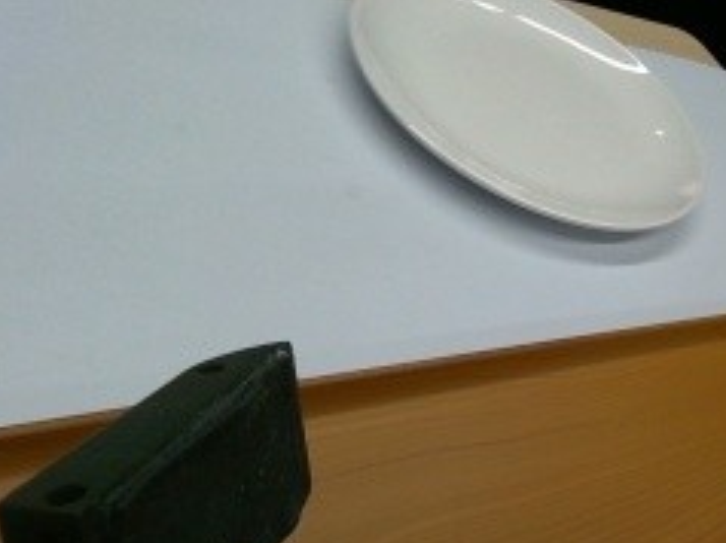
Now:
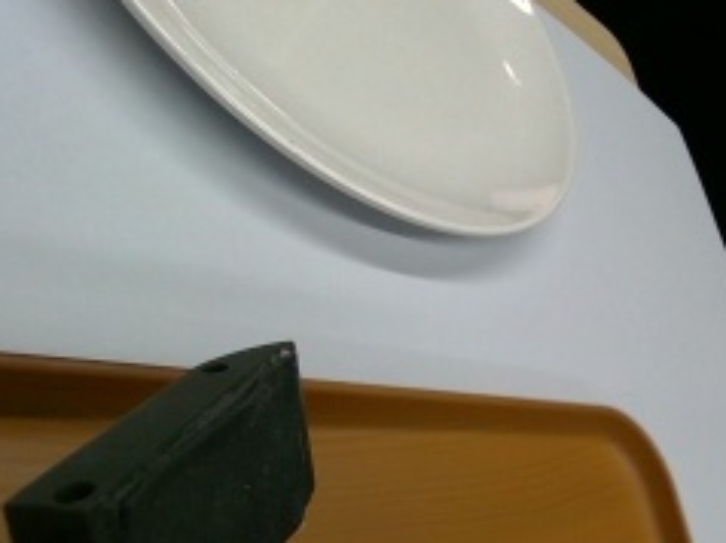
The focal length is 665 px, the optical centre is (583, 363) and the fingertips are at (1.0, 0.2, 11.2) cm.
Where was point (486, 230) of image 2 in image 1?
[658, 223]
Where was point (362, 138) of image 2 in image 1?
[567, 193]
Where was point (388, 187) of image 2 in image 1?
[585, 212]
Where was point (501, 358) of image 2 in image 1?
[700, 298]
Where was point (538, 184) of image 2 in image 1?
[683, 183]
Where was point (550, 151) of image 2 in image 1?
[685, 161]
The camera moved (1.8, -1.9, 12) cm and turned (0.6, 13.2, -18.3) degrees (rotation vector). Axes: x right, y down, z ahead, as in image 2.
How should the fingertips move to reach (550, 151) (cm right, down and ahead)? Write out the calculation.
Same point in image 1: (685, 161)
Lens distortion: small
With the camera's turn undone = (685, 161) rotated by (-0.6, -13.2, 18.3) degrees = (589, 190)
Disparity in x = 589 - 550 = 39 px
Pixels from centre = 589 - 583 = 6 px
Depth = (focal length · move right - pixels from centre · move ahead) / disparity = (665 · 1.8 - 6 · 12) / 39 = (1197 - 72) / 39 = 1125 / 39 = 28.8 cm
Right of the camera = (x - centre x) · depth / focal length = (550 - 583) · 28.8 / 665 = -1.4 cm
Down from the camera = (y - centre y) · depth / focal length = (151 - 363) · 28.8 / 665 = -9.2 cm
Offset = (right, down, depth) - fingertips = (-1.4, -9.2, 28.8) - (1.0, 0.2, 11.2) = (-2.4, -9.4, 17.6) cm
Is that point where the fingertips would close? no
